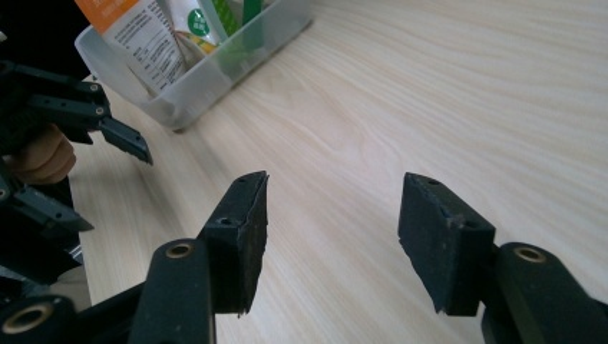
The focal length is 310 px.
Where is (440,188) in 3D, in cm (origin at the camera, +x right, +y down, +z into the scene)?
(3.8, 0.5, 8.7)

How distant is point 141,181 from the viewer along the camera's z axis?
31.9cm

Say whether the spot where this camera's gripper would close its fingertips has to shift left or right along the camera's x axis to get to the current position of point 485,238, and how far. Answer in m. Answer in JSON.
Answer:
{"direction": "right", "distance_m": 0.031}

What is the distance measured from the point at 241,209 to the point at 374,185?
15.9 cm

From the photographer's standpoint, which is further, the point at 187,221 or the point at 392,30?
the point at 392,30

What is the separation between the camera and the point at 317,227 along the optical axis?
220 millimetres

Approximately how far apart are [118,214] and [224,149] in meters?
0.122

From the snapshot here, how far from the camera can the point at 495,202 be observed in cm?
18.7

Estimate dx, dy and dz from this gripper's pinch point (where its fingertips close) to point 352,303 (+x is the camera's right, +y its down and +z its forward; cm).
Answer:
(2.0, 7.2, 7.3)

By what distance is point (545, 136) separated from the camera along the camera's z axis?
7.80 inches

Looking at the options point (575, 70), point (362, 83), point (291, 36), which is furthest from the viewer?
point (291, 36)

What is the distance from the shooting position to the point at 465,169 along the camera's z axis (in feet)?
0.673

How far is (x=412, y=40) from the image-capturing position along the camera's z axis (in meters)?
0.292

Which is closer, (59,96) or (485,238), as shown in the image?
(485,238)

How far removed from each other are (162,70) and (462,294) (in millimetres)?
324

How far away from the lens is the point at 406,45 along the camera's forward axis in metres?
0.292

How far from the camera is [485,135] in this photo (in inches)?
8.40

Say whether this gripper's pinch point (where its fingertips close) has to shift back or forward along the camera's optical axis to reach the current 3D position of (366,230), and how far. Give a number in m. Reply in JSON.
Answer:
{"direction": "forward", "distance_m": 0.094}

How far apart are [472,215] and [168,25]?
353 mm

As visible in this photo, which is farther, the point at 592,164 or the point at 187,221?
the point at 187,221

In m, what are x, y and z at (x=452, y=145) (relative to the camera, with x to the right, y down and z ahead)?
(0.105, -0.019, 0.218)

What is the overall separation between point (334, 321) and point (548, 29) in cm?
27.3

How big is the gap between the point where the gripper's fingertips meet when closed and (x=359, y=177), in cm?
12.3

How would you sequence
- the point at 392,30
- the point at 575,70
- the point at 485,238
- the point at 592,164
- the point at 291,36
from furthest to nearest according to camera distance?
1. the point at 291,36
2. the point at 392,30
3. the point at 575,70
4. the point at 592,164
5. the point at 485,238

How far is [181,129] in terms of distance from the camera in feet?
1.128

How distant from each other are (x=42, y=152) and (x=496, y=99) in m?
0.343

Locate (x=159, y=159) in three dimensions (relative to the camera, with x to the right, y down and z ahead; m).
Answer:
(-0.152, -0.013, 0.328)
